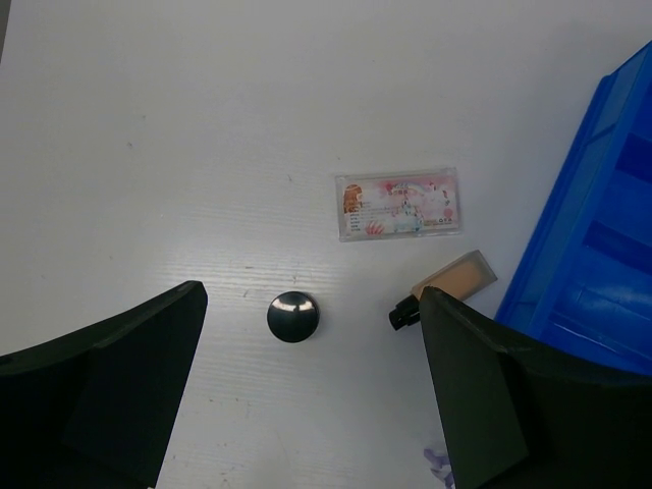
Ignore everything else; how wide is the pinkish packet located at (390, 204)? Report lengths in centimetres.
I'd put it at 6.2 centimetres.

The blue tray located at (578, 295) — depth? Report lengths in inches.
14.5 inches or so.

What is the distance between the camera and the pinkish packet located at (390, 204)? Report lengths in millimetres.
Estimated at 387 millimetres.

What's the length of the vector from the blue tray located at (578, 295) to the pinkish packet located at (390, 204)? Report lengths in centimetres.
Close to 19.3 centimetres.

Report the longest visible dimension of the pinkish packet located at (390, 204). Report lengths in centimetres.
I'd put the pinkish packet located at (390, 204) at 11.5 centimetres.

